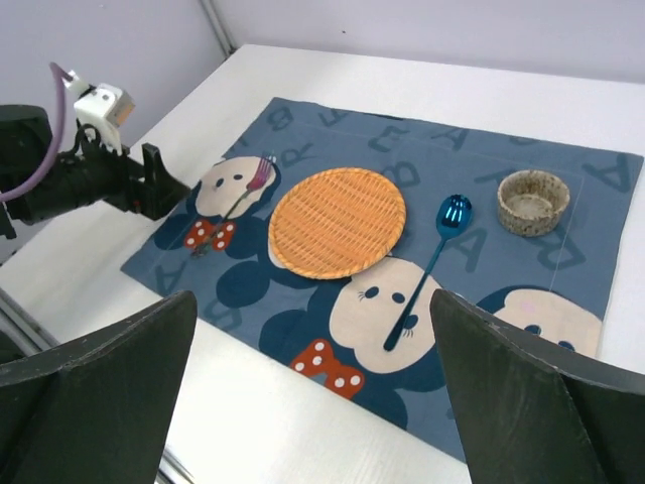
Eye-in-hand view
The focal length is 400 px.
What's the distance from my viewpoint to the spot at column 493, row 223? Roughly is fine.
Around 47 centimeters
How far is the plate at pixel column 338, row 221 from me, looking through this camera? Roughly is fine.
Around 52 centimeters
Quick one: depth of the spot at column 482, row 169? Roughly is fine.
Around 52 centimeters
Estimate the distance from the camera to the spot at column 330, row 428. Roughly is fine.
Around 38 centimeters
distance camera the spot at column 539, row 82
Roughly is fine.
Around 59 centimeters
